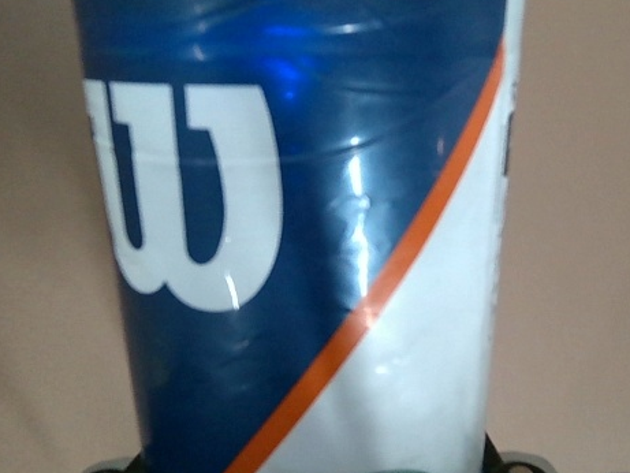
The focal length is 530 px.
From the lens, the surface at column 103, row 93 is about 8.3 cm away.
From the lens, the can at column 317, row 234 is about 7.9 cm away.
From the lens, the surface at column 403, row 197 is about 8.0 cm away.
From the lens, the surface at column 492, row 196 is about 8.8 cm away.
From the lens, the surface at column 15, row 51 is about 23.6 cm away.
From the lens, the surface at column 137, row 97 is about 7.8 cm away.
